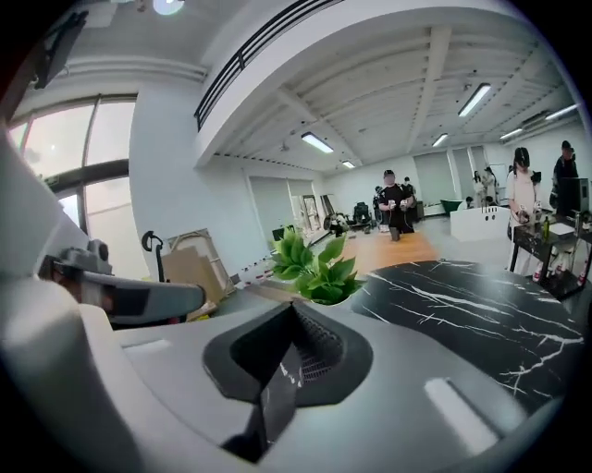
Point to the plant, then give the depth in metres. (314, 268), 0.3 m
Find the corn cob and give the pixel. There isn't a corn cob in this view.
